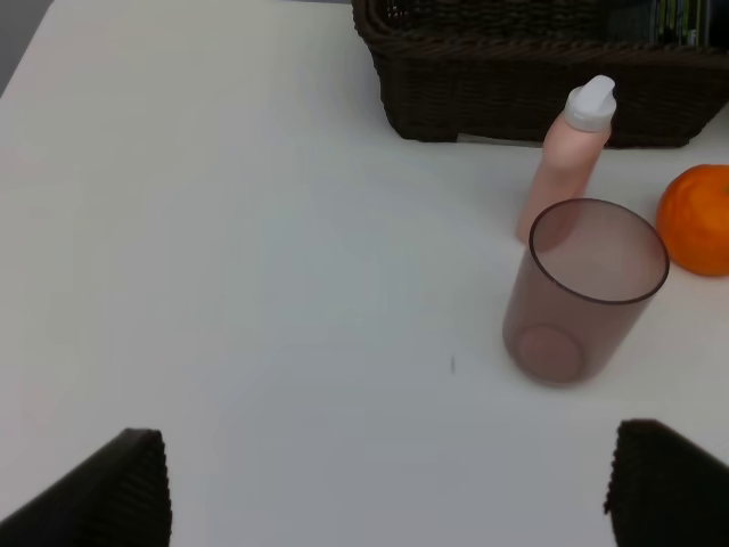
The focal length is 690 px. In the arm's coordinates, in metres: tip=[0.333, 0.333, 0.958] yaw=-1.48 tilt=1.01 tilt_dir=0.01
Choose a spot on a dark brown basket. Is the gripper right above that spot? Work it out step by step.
Dark brown basket: pixel (492, 68)
Spot straight below the gripper: below the image
Gap right in the image ≈ 0.102 m
Gap up in the image ≈ 0.325 m
Image right, in the arm's axes = (cos(yaw), sin(yaw)) = (cos(-1.48), sin(-1.48)) = (0.091, -0.996)
Image up, in the arm's axes = (-sin(yaw), cos(yaw)) = (0.996, 0.091)
Move = gap right * image right + gap up * image up = 0.102 * (0.091, -0.996) + 0.325 * (0.996, 0.091) = (0.333, -0.072) m
Goal = tip + move = (0.333, 0.333) + (0.333, -0.072) = (0.666, 0.261) m
Distance to move = sqrt(0.333^2 + (-0.072)^2) = 0.341 m
Lined up (within 0.02 m)? 0.341 >= 0.02, so no
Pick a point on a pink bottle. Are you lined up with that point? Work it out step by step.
Pink bottle: pixel (578, 136)
Spot straight below the gripper: below the image
Gap right in the image ≈ 0.139 m
Gap up in the image ≈ 0.248 m
Image right, in the arm's axes = (cos(yaw), sin(yaw)) = (cos(-1.48), sin(-1.48)) = (0.091, -0.996)
Image up, in the arm's axes = (-sin(yaw), cos(yaw)) = (0.996, 0.091)
Move = gap right * image right + gap up * image up = 0.139 * (0.091, -0.996) + 0.248 * (0.996, 0.091) = (0.260, -0.116) m
Goal = tip + move = (0.333, 0.333) + (0.260, -0.116) = (0.593, 0.217) m
Distance to move = sqrt(0.260^2 + (-0.116)^2) = 0.285 m
Lined up (within 0.02 m)? 0.285 >= 0.02, so no
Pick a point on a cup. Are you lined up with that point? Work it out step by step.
Cup: pixel (596, 261)
Spot straight below the gripper: below the image
Gap right in the image ≈ 0.143 m
Gap up in the image ≈ 0.175 m
Image right, in the arm's axes = (cos(yaw), sin(yaw)) = (cos(-1.48), sin(-1.48)) = (0.091, -0.996)
Image up, in the arm's axes = (-sin(yaw), cos(yaw)) = (0.996, 0.091)
Move = gap right * image right + gap up * image up = 0.143 * (0.091, -0.996) + 0.175 * (0.996, 0.091) = (0.187, -0.127) m
Goal = tip + move = (0.333, 0.333) + (0.187, -0.127) = (0.520, 0.206) m
Distance to move = sqrt(0.187^2 + (-0.127)^2) = 0.226 m
Lined up (within 0.02 m)? 0.226 >= 0.02, so no
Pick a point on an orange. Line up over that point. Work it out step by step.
Orange: pixel (691, 221)
Spot straight below the gripper: below the image
Gap right in the image ≈ 0.226 m
Gap up in the image ≈ 0.227 m
Image right, in the arm's axes = (cos(yaw), sin(yaw)) = (cos(-1.48), sin(-1.48)) = (0.091, -0.996)
Image up, in the arm's axes = (-sin(yaw), cos(yaw)) = (0.996, 0.091)
Move = gap right * image right + gap up * image up = 0.226 * (0.091, -0.996) + 0.227 * (0.996, 0.091) = (0.247, -0.204) m
Goal = tip + move = (0.333, 0.333) + (0.247, -0.204) = (0.580, 0.129) m
Distance to move = sqrt(0.247^2 + (-0.204)^2) = 0.320 m
Lined up before the move (within 0.02 m)? 0.320 >= 0.02, so no
